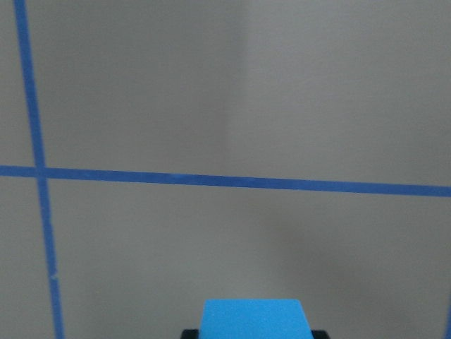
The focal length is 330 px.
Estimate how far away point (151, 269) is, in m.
0.306
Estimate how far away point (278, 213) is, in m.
0.292
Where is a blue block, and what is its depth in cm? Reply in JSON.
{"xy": [229, 318], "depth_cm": 15.3}
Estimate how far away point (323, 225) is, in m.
0.293
